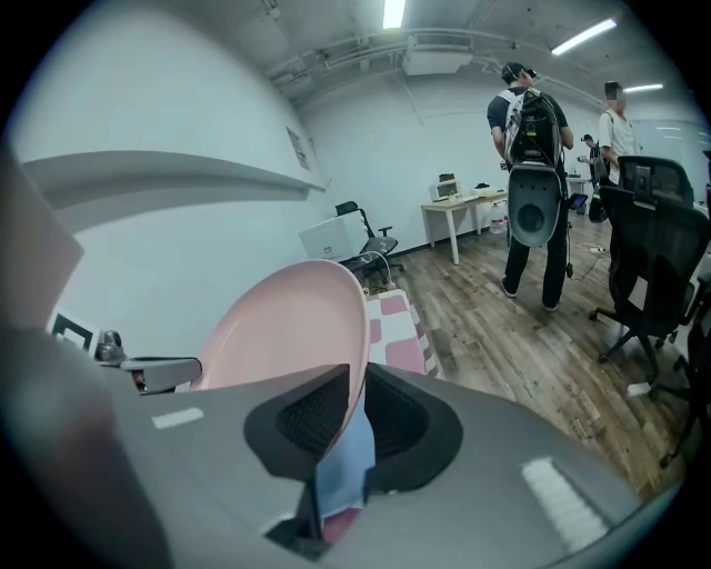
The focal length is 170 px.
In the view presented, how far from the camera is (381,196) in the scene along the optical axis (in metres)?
2.428

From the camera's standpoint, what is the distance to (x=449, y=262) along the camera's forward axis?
6.566ft

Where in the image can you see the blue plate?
(344,468)

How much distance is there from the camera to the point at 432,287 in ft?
5.445

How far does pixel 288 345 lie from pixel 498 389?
1029 millimetres

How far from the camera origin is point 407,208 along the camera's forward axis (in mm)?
2476

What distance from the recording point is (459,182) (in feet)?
6.648

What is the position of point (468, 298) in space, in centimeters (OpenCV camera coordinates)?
(95.9, 15.0, 130.5)

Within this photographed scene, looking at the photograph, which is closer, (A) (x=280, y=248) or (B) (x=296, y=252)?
(A) (x=280, y=248)

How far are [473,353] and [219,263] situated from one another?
1471mm

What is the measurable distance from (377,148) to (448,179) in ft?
3.857

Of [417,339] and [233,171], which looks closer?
[417,339]

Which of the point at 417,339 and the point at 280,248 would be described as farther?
the point at 280,248

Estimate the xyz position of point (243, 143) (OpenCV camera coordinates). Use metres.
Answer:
(-0.688, -0.824, 0.710)

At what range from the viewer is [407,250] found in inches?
108.96

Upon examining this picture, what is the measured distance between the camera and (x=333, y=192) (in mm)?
2443

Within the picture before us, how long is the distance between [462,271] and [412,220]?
4.129ft

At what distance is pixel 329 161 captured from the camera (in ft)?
7.350
